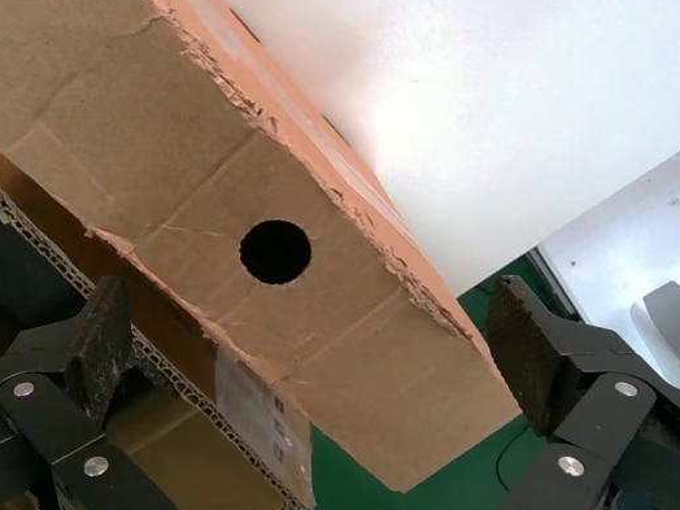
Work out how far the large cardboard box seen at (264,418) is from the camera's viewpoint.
0.245 meters
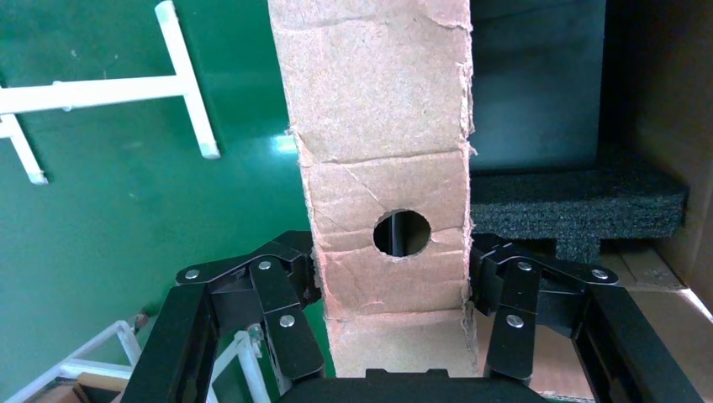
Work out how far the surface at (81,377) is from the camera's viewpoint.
1.354 meters
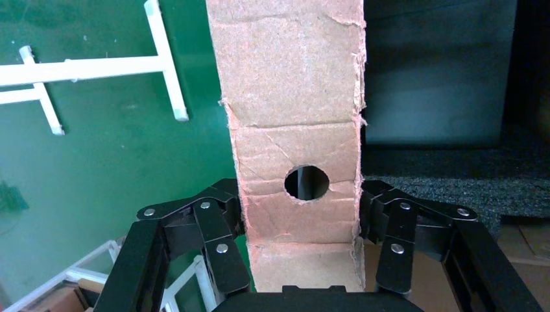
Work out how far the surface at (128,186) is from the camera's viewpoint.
1.600 meters
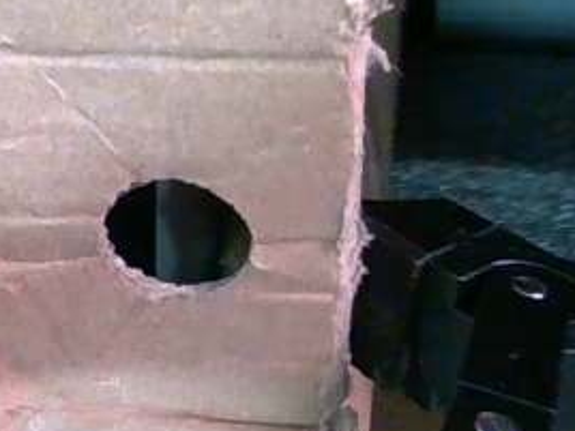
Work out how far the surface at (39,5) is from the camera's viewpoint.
0.107 meters
